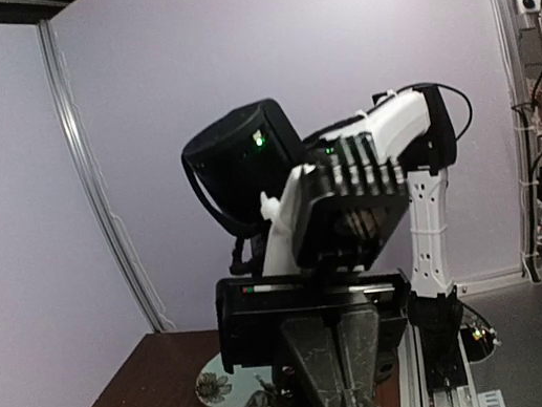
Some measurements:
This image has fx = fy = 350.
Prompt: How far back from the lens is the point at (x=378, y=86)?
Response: 63.3 centimeters

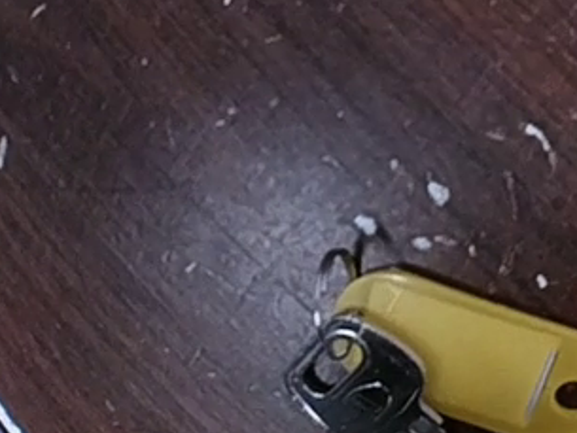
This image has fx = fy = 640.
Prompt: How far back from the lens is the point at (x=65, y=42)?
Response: 12.7 centimeters

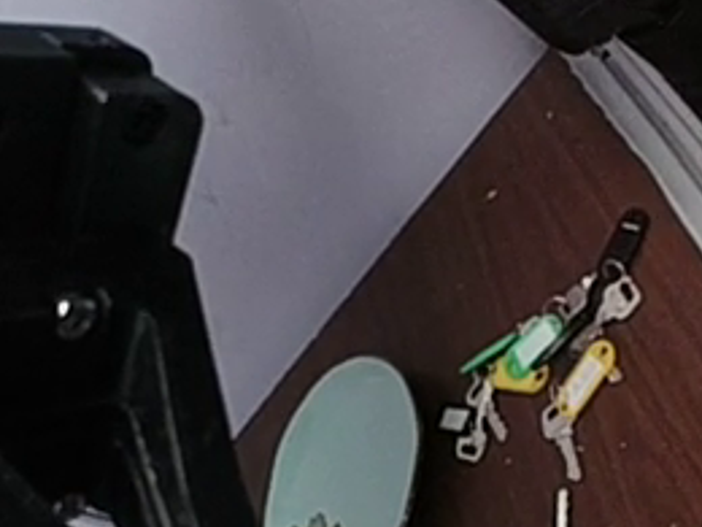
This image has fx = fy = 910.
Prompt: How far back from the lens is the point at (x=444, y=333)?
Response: 64.3 centimeters

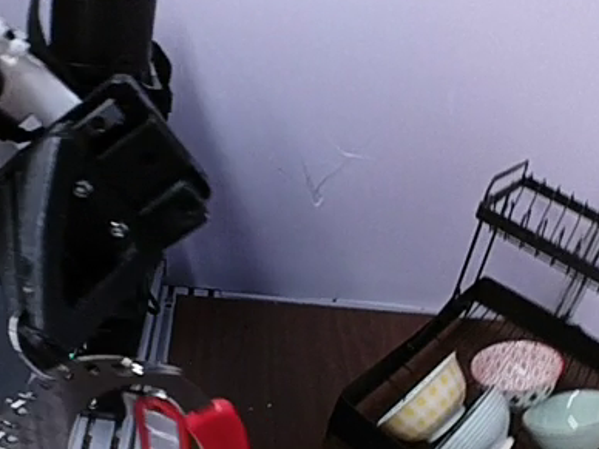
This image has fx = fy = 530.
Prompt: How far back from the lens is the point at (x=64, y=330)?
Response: 13.7 centimeters

